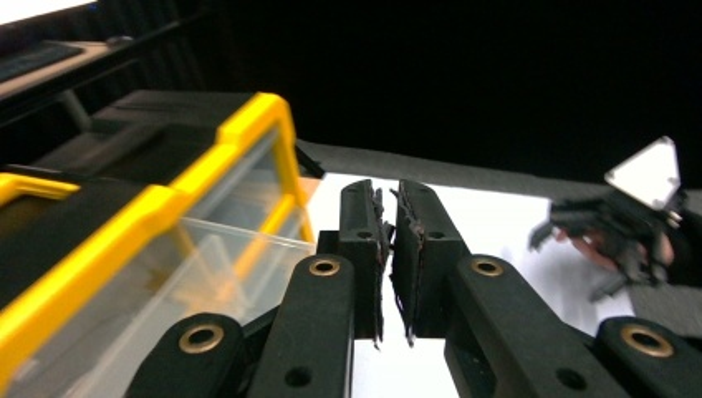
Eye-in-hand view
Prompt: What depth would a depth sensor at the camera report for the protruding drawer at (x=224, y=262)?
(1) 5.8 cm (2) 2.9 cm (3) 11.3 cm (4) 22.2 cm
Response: (4) 22.2 cm

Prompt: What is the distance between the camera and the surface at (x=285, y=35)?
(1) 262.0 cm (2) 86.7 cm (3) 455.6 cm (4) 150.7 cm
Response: (4) 150.7 cm

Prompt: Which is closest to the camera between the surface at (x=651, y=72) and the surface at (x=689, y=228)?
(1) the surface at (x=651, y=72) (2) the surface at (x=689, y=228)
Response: (2) the surface at (x=689, y=228)

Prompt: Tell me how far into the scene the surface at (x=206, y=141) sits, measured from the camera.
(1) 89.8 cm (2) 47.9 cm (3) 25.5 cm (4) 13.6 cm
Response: (3) 25.5 cm

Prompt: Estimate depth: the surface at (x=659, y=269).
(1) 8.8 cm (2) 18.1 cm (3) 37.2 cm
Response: (3) 37.2 cm

